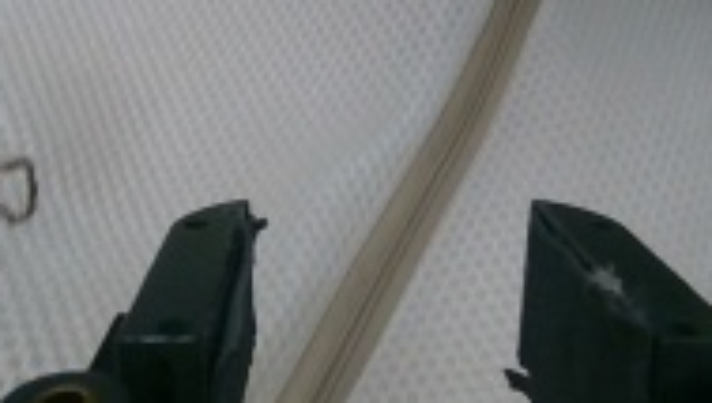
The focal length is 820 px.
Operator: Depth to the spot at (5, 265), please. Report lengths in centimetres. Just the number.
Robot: 18
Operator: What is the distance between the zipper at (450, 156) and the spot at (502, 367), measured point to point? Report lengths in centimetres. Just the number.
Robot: 6
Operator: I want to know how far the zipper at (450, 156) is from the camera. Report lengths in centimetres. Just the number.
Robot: 23
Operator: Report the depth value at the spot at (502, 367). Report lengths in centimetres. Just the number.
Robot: 19
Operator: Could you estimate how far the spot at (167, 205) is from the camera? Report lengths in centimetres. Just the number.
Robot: 20
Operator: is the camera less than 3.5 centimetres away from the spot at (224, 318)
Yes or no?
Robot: No
